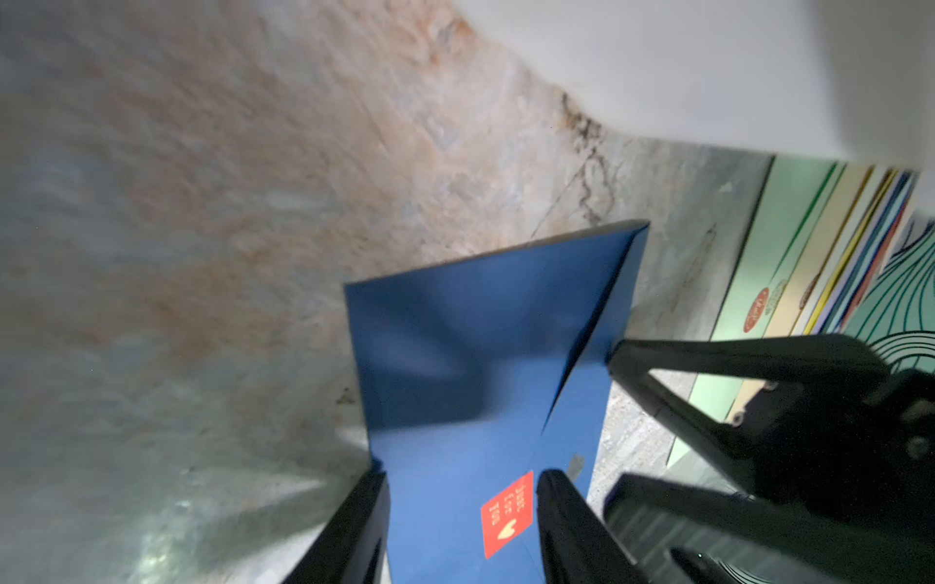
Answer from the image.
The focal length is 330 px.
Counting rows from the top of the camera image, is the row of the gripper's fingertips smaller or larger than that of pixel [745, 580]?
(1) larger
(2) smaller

2

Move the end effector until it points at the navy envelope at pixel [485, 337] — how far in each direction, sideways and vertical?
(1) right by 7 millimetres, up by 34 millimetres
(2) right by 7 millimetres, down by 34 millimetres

1

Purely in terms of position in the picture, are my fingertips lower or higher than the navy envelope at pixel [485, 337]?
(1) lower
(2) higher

1

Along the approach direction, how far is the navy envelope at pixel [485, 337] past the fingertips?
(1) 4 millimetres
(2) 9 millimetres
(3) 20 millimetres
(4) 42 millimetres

3

